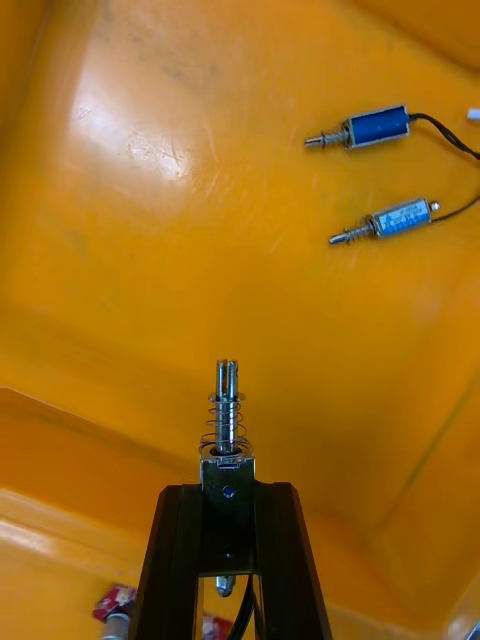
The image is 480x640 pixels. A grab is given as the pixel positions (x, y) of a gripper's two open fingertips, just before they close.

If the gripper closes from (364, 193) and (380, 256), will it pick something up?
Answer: Yes

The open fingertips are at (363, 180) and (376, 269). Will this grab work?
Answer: Yes

